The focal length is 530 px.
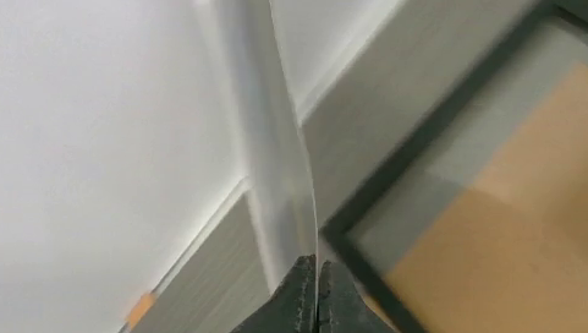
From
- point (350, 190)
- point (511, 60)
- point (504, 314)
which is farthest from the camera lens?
point (350, 190)

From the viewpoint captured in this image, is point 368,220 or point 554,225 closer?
point 554,225

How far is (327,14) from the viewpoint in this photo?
0.587 metres

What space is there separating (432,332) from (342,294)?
39.7cm

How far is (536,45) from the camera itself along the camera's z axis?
1.652 feet

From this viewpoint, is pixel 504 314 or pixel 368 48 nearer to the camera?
pixel 504 314

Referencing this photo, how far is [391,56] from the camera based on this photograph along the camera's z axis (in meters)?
0.597

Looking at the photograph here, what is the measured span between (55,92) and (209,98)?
5.95 inches

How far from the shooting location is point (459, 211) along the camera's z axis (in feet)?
1.617

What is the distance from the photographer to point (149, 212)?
2.019ft

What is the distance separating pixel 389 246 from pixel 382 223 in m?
0.026

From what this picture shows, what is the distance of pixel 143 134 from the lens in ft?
1.800

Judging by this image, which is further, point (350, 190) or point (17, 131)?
point (350, 190)

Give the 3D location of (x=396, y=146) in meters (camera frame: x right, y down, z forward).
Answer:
(0.109, -0.021, 0.554)

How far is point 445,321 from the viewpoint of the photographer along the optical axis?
1.530ft

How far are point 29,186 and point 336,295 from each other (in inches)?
18.86

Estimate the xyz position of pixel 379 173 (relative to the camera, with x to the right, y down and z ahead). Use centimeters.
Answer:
(9.0, 0.8, 54.9)

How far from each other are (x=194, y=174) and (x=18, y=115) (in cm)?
20.3

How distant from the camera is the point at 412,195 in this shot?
525 millimetres

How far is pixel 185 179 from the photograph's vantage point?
24.26 inches

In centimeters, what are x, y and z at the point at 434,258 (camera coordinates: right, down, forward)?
(13.4, 8.8, 49.1)

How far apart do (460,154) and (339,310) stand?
0.442 m

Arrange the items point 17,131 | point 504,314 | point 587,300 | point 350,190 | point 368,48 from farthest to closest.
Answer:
point 368,48
point 350,190
point 17,131
point 504,314
point 587,300
